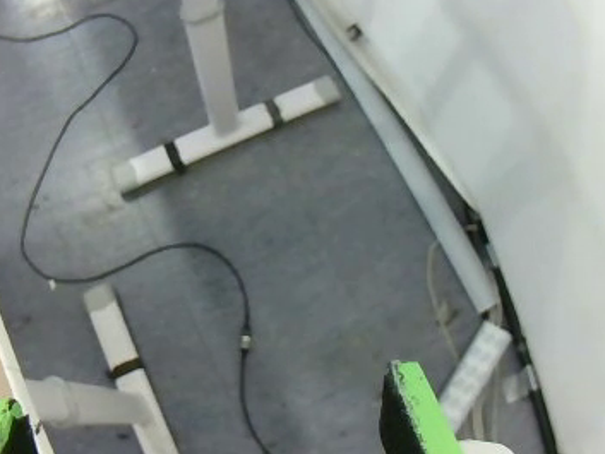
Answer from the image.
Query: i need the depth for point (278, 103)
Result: Approximately 133.0 cm.
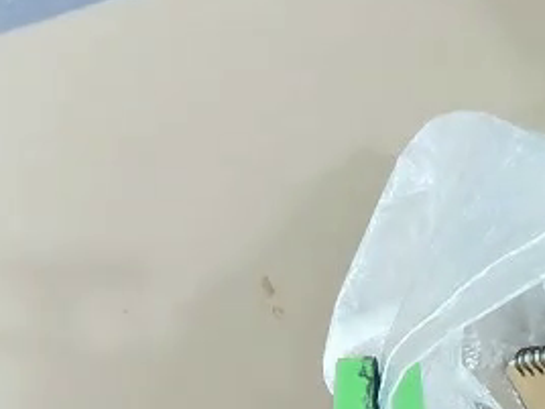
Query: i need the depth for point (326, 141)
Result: Approximately 37.9 cm.
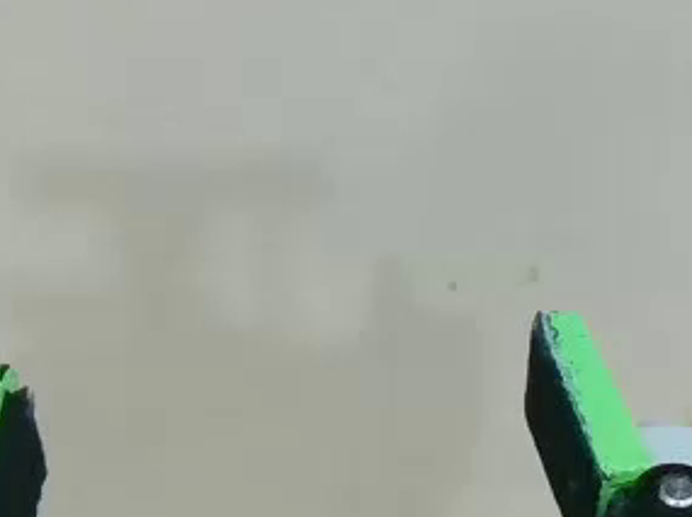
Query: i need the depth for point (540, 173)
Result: Approximately 27.9 cm.
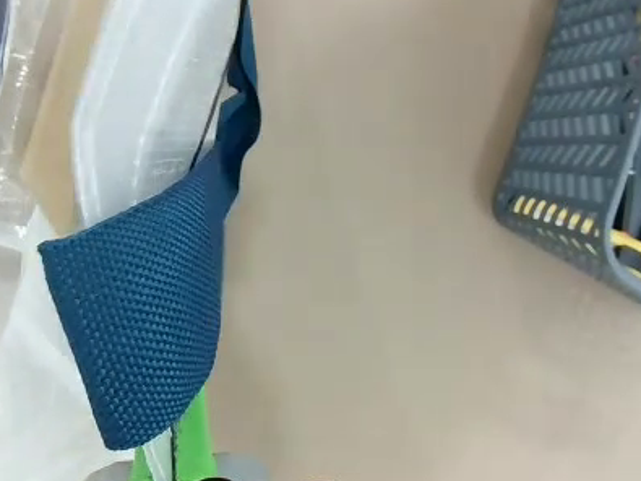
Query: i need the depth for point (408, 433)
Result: Approximately 39.5 cm.
